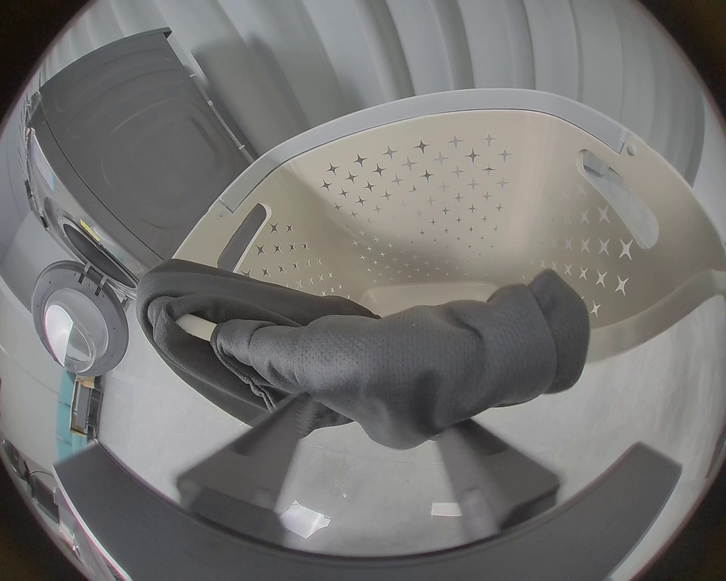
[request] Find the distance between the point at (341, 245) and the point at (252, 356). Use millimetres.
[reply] 289
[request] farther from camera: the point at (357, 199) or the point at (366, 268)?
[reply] point at (366, 268)
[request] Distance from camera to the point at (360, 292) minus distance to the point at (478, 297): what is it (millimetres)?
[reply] 80
